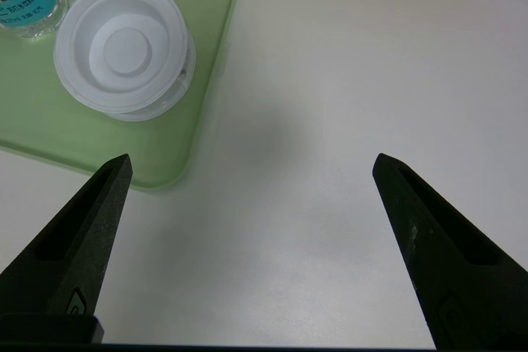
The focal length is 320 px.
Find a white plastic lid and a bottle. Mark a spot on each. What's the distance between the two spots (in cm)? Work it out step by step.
White plastic lid: pixel (122, 38), depth ≈ 25.5 cm
Bottle: pixel (31, 17), depth ≈ 25.5 cm
Difference in the image plane ≈ 7.6 cm
Depth difference = 25.5 − 25.5 = 0.0 cm
Straight-line distance = √(difference in the image plane² + depth difference²) = √(7.6² + 0.0²) = 7.6 cm
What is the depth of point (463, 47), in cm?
25.4
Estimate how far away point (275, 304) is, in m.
0.256
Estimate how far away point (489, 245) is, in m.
0.075
